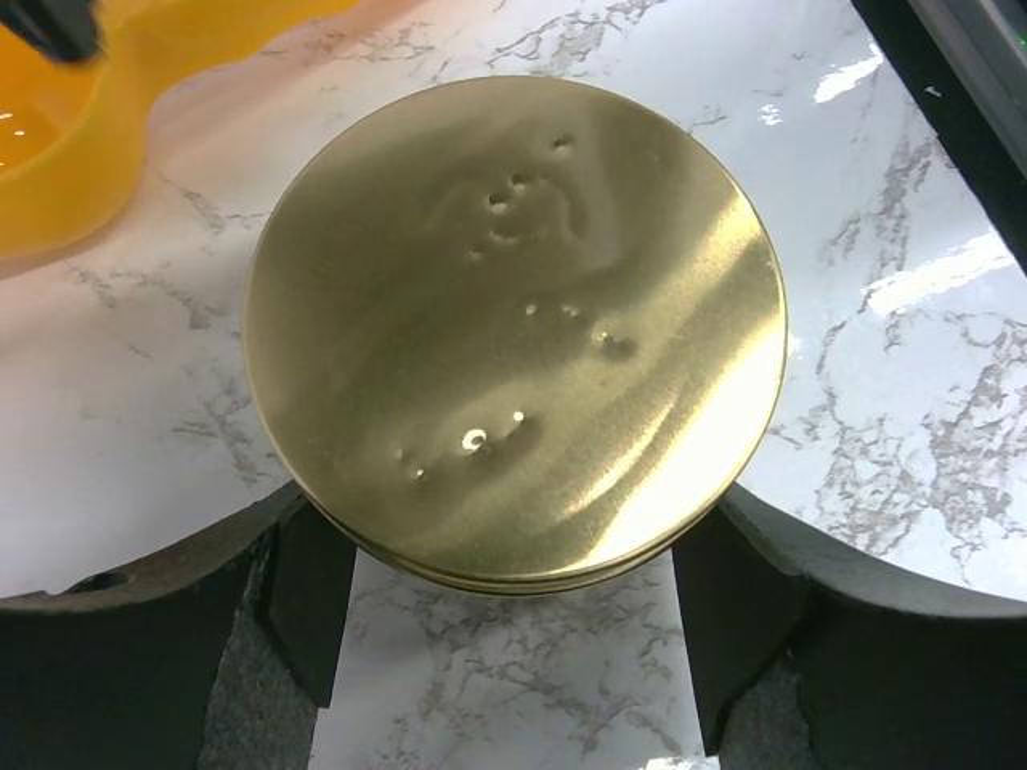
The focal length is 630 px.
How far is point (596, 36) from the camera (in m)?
0.19
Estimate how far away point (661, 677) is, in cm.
14.6
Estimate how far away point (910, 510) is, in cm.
15.8
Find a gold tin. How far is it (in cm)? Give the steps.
Position in the image: (514, 331)
Opposite edges: (306, 488), (728, 172)
Span in the image = √((728 − 306)² + (488 − 172)²) = 527 px
Physical span ≈ 8.0 cm
Distance from the camera = focal length × physical span / span in the image = 630 × 8.0 / 527 = 9.6 cm
